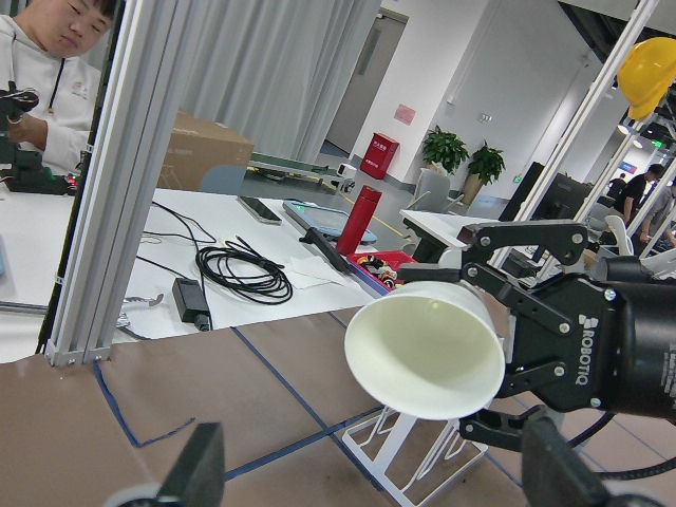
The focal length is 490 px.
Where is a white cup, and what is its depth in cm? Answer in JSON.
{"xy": [424, 349], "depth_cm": 32.8}
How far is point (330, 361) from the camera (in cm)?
82.3
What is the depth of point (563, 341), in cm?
30.7
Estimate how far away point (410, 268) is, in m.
0.353
